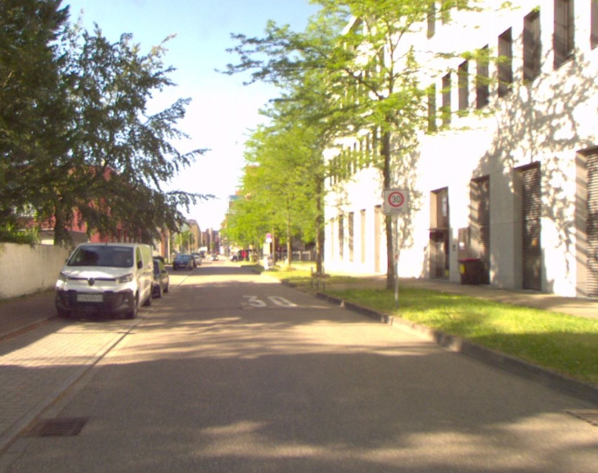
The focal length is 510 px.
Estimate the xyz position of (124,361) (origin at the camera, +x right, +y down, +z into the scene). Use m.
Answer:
(-2.82, 1.99, 7.75)

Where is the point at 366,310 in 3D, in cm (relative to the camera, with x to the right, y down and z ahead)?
(161, 194, 1373)

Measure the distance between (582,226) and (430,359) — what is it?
1005cm

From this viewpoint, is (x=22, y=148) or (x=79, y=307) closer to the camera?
(x=79, y=307)

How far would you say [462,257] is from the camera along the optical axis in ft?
74.0

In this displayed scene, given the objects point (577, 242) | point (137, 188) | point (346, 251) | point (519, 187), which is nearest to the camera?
point (577, 242)

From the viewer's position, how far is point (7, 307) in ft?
43.3

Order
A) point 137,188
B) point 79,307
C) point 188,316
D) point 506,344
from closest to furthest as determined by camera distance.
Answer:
point 506,344, point 79,307, point 188,316, point 137,188

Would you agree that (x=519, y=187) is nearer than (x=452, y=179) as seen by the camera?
Yes

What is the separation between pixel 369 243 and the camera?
35.2 metres

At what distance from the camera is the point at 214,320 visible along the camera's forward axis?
12614mm

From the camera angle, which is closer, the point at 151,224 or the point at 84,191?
the point at 84,191

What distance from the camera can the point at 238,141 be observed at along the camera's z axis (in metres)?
48.1

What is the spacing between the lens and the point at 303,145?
27829 mm

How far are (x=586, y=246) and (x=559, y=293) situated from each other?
166 cm

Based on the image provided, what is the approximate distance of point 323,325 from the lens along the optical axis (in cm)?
1181

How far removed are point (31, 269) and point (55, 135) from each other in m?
5.29

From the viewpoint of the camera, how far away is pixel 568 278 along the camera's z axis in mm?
16393

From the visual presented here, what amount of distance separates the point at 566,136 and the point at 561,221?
252 cm

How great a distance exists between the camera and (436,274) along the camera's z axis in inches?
1016

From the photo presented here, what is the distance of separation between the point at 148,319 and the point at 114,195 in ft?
31.7

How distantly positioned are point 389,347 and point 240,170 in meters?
32.4

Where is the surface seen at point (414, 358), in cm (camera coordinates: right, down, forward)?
(171, 192, 827)
